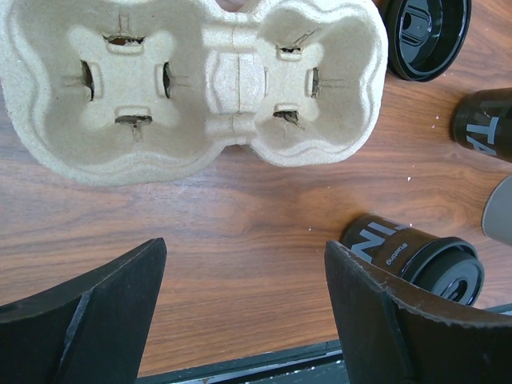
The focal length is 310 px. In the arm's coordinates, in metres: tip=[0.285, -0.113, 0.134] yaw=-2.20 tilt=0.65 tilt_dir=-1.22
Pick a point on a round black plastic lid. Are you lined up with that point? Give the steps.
Round black plastic lid: pixel (427, 30)
Going straight down, the gripper lands at: (190, 180)
Offset right in the picture: about 0.217 m
Offset up in the picture: about 0.126 m
Picture right, in the arm's axes = (cos(yaw), sin(yaw)) = (cos(-2.20), sin(-2.20)) = (-0.589, -0.808)
Picture up, in the arm's axes = (-sin(yaw), cos(yaw)) = (0.808, -0.589)
Move = offset right * picture right + offset up * picture up = 0.217 * (-0.589, -0.808) + 0.126 * (0.808, -0.589) = (-0.026, -0.250) m
Goal = tip + move = (0.285, -0.113) + (-0.026, -0.250) = (0.259, -0.363) m
Length of the move = sqrt((-0.026)^2 + (-0.250)^2) = 0.251 m
Lined up (within 0.02 m)? 0.251 >= 0.02, so no
